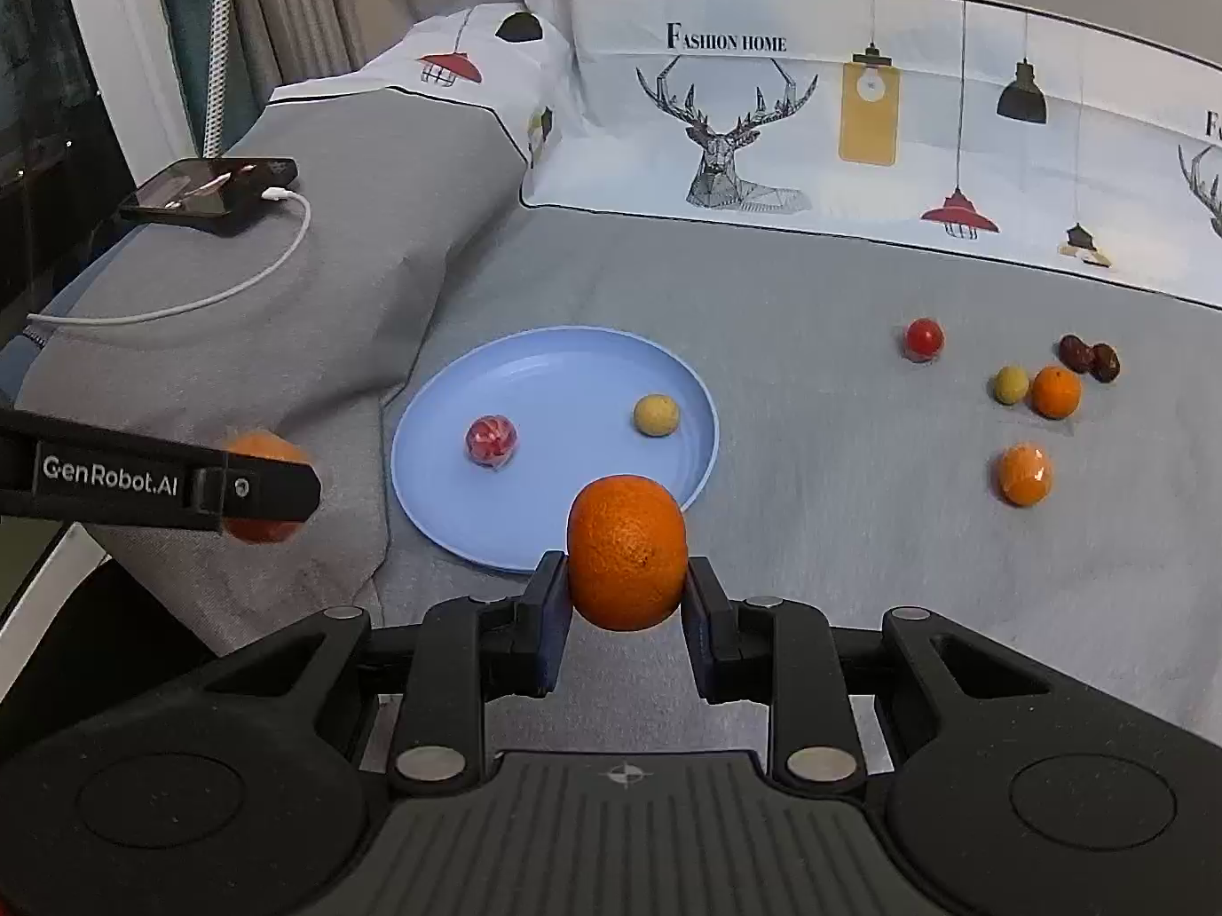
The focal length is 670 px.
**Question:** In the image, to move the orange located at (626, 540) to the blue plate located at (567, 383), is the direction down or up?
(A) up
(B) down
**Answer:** (A)

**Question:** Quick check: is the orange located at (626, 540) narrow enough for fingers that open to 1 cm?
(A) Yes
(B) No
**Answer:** (B)

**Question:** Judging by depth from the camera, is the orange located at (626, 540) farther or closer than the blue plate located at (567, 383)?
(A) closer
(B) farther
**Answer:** (A)

